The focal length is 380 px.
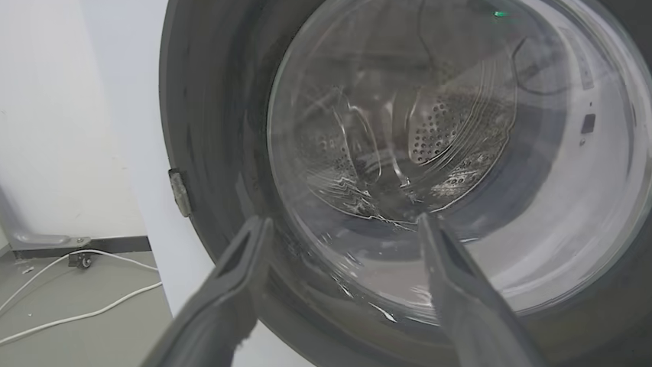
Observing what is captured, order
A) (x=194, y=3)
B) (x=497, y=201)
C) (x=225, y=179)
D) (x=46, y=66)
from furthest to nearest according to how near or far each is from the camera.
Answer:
(x=46, y=66) > (x=497, y=201) > (x=225, y=179) > (x=194, y=3)

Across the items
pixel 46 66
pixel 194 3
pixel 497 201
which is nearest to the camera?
pixel 194 3

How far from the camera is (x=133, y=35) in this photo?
0.353 meters

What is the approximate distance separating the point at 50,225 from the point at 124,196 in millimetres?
251

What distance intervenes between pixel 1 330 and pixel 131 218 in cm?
38.3

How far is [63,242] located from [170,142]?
96.0 centimetres

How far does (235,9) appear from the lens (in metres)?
0.320

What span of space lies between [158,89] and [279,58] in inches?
4.40

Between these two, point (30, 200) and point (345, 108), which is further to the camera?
point (30, 200)

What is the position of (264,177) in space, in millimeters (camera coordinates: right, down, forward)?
(-64, -6, 400)

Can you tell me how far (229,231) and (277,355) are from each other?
0.734 ft

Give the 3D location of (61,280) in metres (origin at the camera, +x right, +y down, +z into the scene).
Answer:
(-0.714, 0.264, 1.037)

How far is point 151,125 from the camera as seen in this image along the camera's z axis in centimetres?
38.3

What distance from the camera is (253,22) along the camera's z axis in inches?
12.96

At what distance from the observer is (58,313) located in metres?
0.918

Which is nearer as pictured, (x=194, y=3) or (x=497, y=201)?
(x=194, y=3)

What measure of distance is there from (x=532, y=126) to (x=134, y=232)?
3.519ft

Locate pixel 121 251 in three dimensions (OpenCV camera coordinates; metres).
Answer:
(-0.603, 0.204, 1.142)

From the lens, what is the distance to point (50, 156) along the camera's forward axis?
1.013 m

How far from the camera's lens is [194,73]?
0.340 m

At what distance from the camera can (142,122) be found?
382mm

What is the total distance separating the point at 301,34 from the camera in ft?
1.159

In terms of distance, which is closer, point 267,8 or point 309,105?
point 267,8
